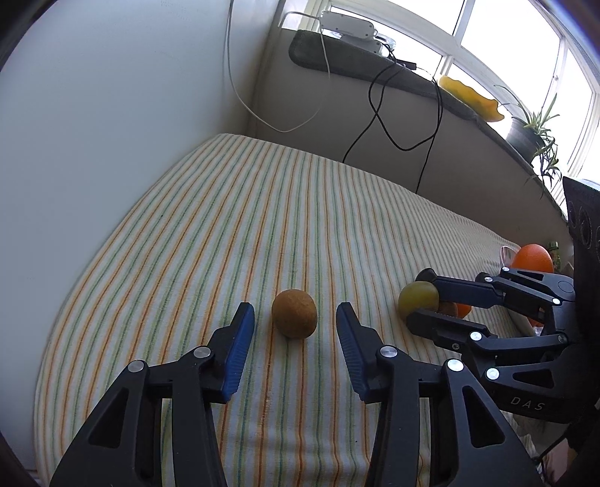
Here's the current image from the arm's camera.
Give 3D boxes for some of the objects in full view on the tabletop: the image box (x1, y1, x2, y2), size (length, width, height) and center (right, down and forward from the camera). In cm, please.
1. brown round fruit: [272, 289, 318, 339]; [2.2, 2.1, 2.1]; [-0.4, 4.0, 12.0] cm

